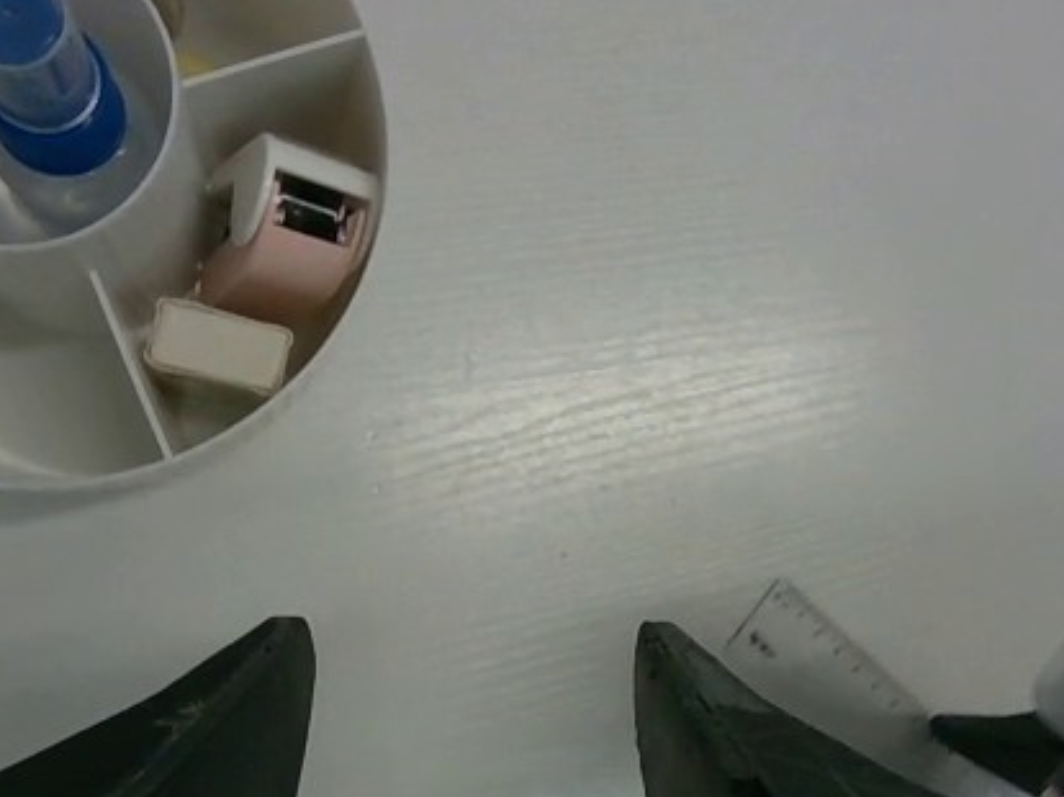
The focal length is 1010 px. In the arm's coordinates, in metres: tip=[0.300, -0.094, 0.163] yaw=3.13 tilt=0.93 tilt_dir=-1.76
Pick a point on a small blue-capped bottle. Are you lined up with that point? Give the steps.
Small blue-capped bottle: at (75, 142)
Spot straight below the gripper: (370, 595)
Error right in the picture ≈ -0.063 m
Error up in the picture ≈ 0.085 m
Picture right, in the arm's axes = (cos(yaw), sin(yaw)) = (cos(3.13), sin(3.13)) = (-1.000, 0.012)
Picture up, in the arm's axes = (-sin(yaw), cos(yaw)) = (-0.012, -1.000)
Move = error right × picture right + error up × picture up = -0.063 × (-1.000, 0.012) + 0.085 × (-0.012, -1.000) = (0.062, -0.086) m
New position = tip + move = (0.300, -0.094) + (0.062, -0.086) = (0.362, -0.180) m
Distance to move = √(0.062² + (-0.086)²) = 0.106 m
Lined up (within 0.02 m)? 0.106 ≥ 0.02, so no
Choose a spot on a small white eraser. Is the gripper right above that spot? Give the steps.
Small white eraser: at (206, 348)
Spot straight below the gripper: (370, 595)
Error right in the picture ≈ -0.044 m
Error up in the picture ≈ 0.058 m
Picture right, in the arm's axes = (cos(yaw), sin(yaw)) = (cos(3.13), sin(3.13)) = (-1.000, 0.012)
Picture up, in the arm's axes = (-sin(yaw), cos(yaw)) = (-0.012, -1.000)
Move = error right × picture right + error up × picture up = -0.044 × (-1.000, 0.012) + 0.058 × (-0.012, -1.000) = (0.043, -0.059) m
New position = tip + move = (0.300, -0.094) + (0.043, -0.059) = (0.343, -0.153) m
Distance to move = √(0.043² + (-0.059)²) = 0.073 m
Lined up (within 0.02 m)? 0.073 ≥ 0.02, so no
